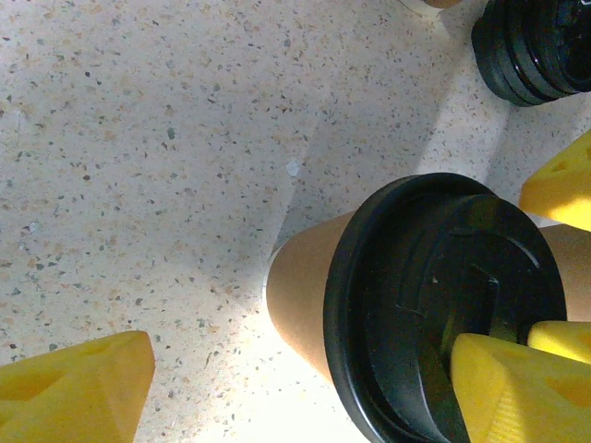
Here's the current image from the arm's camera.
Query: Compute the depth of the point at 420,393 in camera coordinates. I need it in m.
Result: The point at 420,393 sits about 0.089 m away.
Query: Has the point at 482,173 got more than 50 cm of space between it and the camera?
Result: No
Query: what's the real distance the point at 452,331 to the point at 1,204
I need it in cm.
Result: About 16.6 cm, straight-line.
